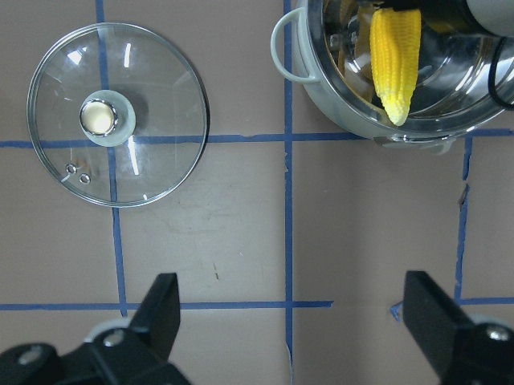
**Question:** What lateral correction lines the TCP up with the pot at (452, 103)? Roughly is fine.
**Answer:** 19 centimeters right

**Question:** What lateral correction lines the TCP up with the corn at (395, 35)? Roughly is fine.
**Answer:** 10 centimeters right

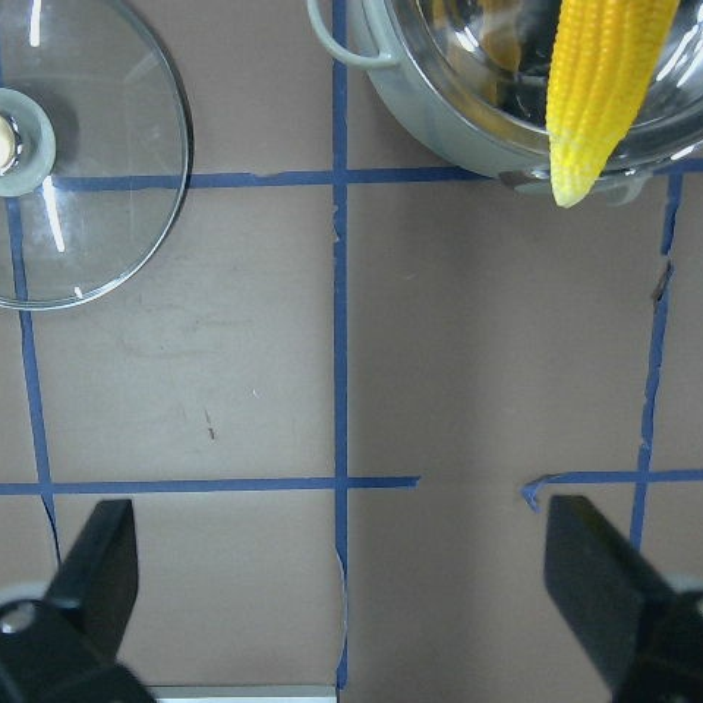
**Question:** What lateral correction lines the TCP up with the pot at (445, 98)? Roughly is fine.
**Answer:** 6 centimeters right

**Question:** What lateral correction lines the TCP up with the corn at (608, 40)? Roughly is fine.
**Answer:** 10 centimeters right

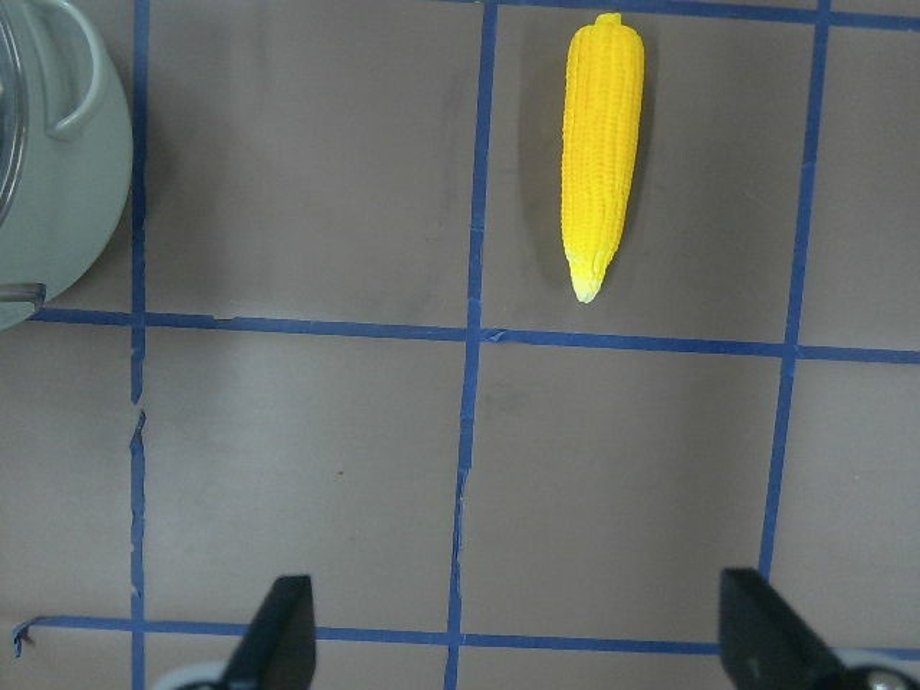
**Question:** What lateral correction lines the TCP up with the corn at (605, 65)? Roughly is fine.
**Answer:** 8 centimeters right

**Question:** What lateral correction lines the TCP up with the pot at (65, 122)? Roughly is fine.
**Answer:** 22 centimeters left

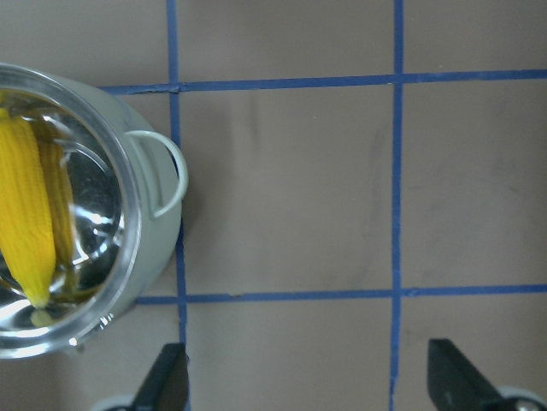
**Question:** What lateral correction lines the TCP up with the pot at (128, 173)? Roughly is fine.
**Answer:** 13 centimeters left

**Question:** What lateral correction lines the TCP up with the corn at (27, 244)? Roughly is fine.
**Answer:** 24 centimeters left

